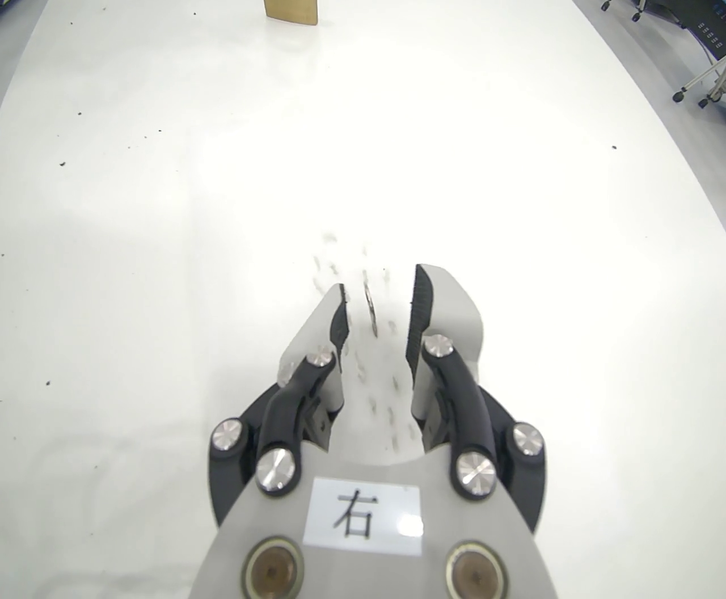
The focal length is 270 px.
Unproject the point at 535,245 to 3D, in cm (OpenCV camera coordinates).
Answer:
(11.0, -2.4, 17.8)

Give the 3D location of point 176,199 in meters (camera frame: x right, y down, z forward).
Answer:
(-0.116, -0.050, 0.157)

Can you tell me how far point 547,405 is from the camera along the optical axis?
0.476ft

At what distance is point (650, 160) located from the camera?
0.750ft

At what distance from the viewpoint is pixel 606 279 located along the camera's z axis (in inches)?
7.01

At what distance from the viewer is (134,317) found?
0.13 meters

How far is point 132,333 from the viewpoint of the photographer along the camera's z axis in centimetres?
13.1

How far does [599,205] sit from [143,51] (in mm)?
377

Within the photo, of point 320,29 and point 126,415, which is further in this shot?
point 320,29

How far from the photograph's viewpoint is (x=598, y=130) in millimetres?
229

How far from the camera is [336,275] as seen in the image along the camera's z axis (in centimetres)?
15.2

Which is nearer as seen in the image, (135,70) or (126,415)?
(126,415)

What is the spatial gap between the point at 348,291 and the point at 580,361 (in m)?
0.14

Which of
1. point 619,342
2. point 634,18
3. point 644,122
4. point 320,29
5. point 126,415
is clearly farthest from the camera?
point 634,18

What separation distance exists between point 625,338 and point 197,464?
25.1 centimetres

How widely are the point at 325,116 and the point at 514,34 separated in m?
0.23

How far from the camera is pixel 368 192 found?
0.568 ft

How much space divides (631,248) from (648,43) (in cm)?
312.2

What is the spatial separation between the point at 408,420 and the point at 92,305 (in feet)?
0.58

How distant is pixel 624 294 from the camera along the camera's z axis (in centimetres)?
17.7

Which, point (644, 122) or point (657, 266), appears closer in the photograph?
point (657, 266)

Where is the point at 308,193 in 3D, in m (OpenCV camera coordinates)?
(-0.037, -0.055, 0.168)

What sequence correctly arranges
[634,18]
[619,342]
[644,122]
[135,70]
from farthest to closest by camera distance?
[634,18]
[644,122]
[135,70]
[619,342]
